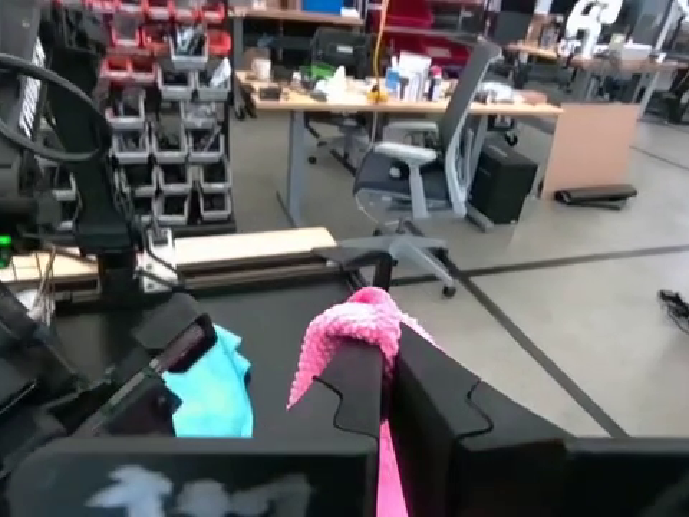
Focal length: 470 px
distance from camera to the spot at pixel (530,405) ... 1.75m
the spot at pixel (296,296) camera range ... 0.75m
distance from the spot at pixel (530,405) to the spot at pixel (165,223) ... 1.81m
